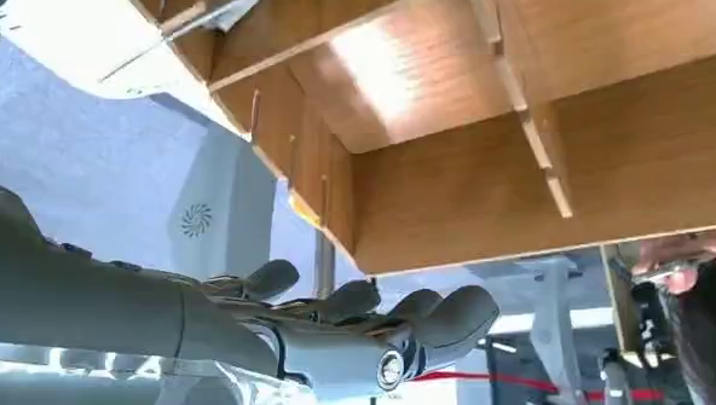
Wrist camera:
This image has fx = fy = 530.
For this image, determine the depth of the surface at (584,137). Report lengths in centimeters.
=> The depth is 21.0 cm.
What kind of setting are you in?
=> An indoor workspace or lab
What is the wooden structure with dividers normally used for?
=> Storing and sorting items
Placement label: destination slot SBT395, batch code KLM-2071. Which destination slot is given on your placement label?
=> The destination slot is SBT395.
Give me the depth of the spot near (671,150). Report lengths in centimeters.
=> Depth: 19.2 cm.
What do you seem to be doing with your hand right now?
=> Reaching near a wooden compartment
